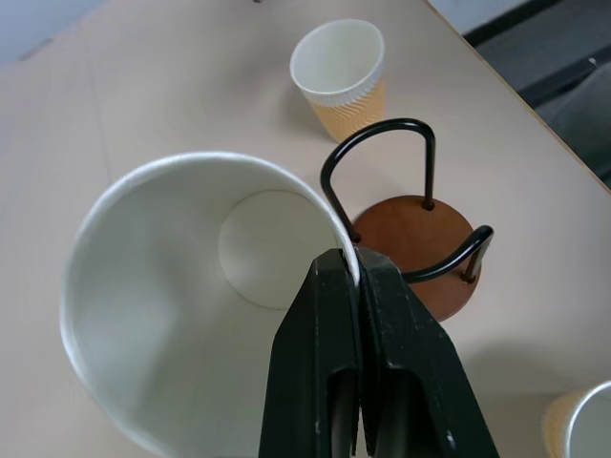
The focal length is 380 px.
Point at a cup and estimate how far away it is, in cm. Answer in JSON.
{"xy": [194, 253], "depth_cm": 13.3}
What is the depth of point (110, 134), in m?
0.446
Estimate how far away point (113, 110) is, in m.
0.460
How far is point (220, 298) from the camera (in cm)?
14.4
